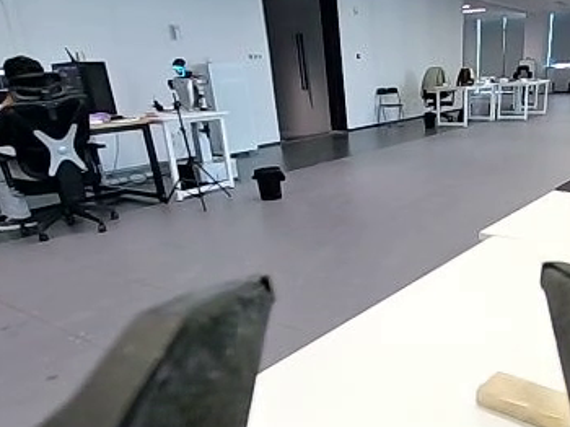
### How much distance separates the camera from pixel (x=464, y=274) in cm? No need to be exact.
68 centimetres.

### What depth does the camera see pixel (x=381, y=351) at in cm? No need to be exact.
52 centimetres.

### how far away is pixel (x=403, y=326) from the camera in this shot
[cm] No need to be exact.
56 centimetres.

### Compute the depth of pixel (x=163, y=406) in camera coordinates. [cm] No need to be exact.
6 centimetres.

